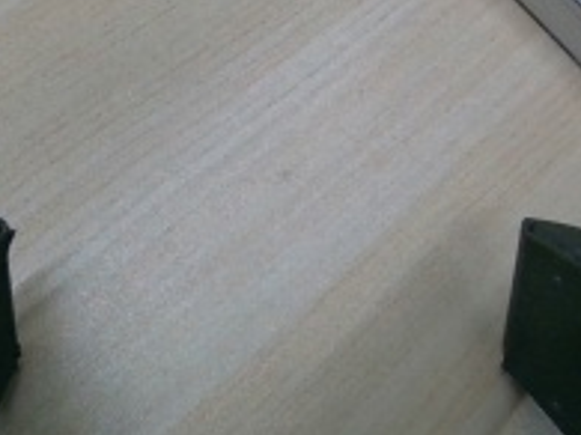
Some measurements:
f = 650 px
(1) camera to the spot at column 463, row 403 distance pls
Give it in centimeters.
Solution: 10.4 cm.
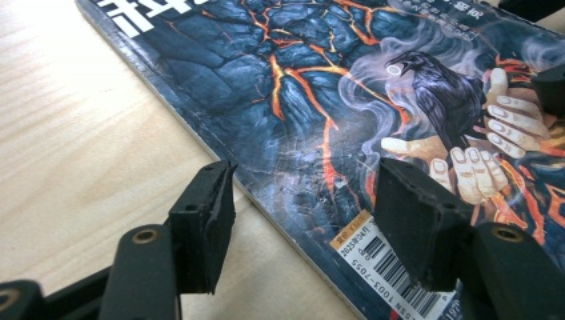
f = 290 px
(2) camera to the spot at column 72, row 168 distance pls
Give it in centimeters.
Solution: 12.3 cm.
